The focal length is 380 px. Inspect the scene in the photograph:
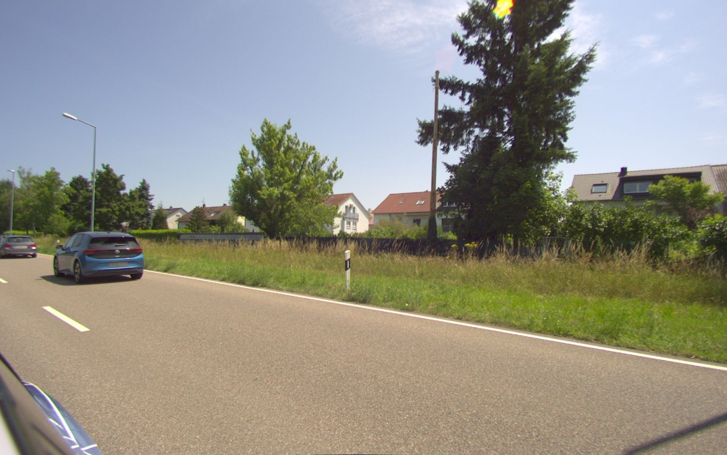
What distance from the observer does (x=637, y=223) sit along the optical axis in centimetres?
1467

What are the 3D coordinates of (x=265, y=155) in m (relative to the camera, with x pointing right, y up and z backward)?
(-7.40, 5.52, -30.46)

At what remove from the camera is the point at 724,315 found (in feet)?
20.8

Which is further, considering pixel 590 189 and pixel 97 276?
pixel 590 189

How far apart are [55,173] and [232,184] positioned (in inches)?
2020

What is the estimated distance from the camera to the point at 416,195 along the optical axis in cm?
6070

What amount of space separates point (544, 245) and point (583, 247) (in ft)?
4.95

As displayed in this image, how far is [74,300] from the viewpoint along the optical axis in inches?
335

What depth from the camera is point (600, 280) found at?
28.9 ft

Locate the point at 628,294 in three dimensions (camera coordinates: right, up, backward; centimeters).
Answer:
(603, -148, -842)

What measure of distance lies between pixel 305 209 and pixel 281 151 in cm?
887

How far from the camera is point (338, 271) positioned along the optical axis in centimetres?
1319

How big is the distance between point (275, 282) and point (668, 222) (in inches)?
570

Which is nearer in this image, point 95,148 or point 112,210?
point 95,148

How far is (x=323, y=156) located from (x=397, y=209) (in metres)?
28.8

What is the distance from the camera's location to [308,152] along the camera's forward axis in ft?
98.3

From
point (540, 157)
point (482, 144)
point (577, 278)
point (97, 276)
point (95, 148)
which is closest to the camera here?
point (577, 278)

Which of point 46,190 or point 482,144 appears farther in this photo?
point 46,190

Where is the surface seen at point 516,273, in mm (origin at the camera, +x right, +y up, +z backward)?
(4290, -1231, -10219)

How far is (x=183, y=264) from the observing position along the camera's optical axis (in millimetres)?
17156

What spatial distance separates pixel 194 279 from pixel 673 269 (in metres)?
13.0

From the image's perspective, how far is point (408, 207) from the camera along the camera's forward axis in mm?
57614

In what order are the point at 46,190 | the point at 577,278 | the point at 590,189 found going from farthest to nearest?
the point at 46,190 → the point at 590,189 → the point at 577,278
